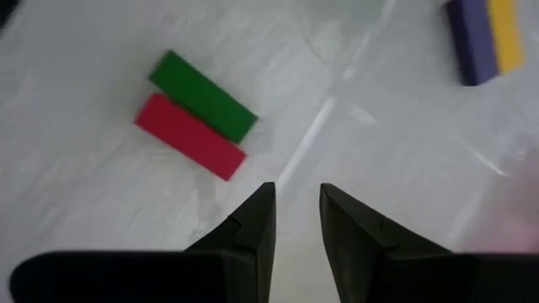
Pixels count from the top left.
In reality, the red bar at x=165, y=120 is 2.5 cm wide.
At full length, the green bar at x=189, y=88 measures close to 7.4 cm.
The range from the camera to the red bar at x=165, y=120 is 18.5 cm.
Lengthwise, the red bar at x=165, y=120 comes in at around 7.5 cm.
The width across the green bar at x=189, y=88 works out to 2.5 cm.
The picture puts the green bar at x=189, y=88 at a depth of 18.6 cm.
